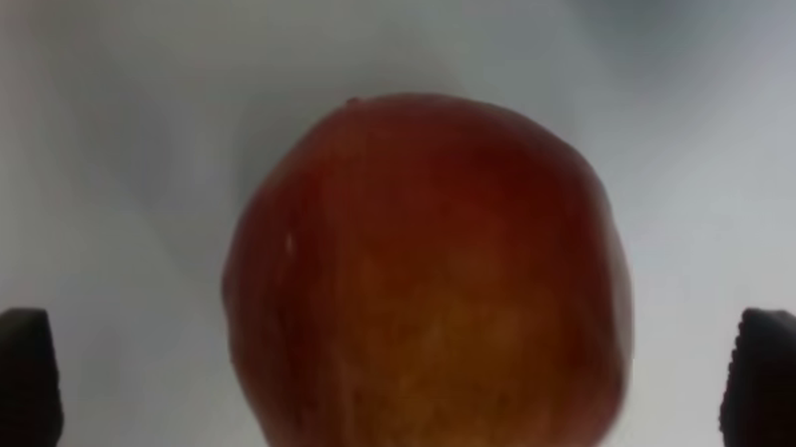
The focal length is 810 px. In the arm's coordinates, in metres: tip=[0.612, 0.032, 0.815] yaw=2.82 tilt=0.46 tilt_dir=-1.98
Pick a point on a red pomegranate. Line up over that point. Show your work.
Red pomegranate: pixel (430, 286)
Spot straight below the gripper: (396, 370)
Offset right in the image ≈ 0.003 m
Offset up in the image ≈ 0.014 m
Image right, in the arm's axes = (cos(yaw), sin(yaw)) = (cos(2.82), sin(2.82)) = (-0.949, 0.316)
Image up, in the arm's axes = (-sin(yaw), cos(yaw)) = (-0.316, -0.949)
Move = offset right × image right + offset up × image up = 0.003 × (-0.949, 0.316) + 0.014 × (-0.316, -0.949) = (-0.007, -0.012) m
Goal = tip + move = (0.612, 0.032) + (-0.007, -0.012) = (0.605, 0.020) m
Length of the move = √((-0.007)² + (-0.012)²) = 0.014 m
Lined up before the move (within 0.02 m)? 0.014 < 0.02, so yes
